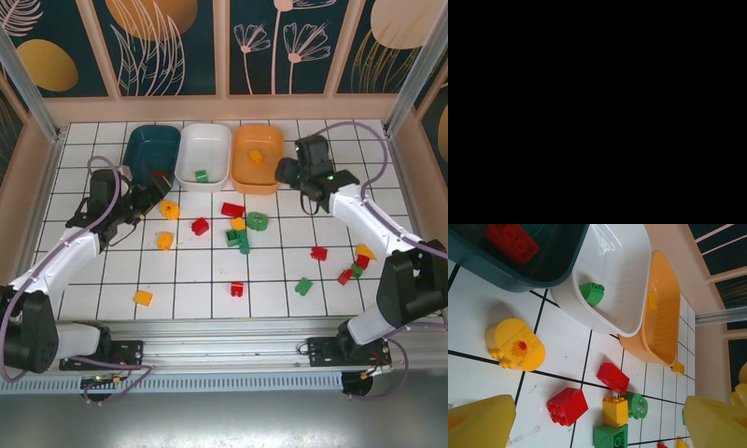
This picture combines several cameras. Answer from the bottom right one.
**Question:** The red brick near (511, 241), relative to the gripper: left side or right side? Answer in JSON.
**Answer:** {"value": "left"}

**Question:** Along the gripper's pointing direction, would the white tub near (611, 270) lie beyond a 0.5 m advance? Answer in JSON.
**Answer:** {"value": false}

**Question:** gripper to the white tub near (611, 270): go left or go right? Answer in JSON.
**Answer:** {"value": "right"}

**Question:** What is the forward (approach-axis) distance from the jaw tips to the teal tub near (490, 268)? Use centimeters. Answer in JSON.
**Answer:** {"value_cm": 10.2}

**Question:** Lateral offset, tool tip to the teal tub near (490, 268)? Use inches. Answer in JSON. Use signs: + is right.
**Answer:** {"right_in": -3.8}

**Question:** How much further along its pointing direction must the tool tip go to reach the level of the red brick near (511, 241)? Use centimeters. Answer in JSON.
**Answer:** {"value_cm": 16.2}

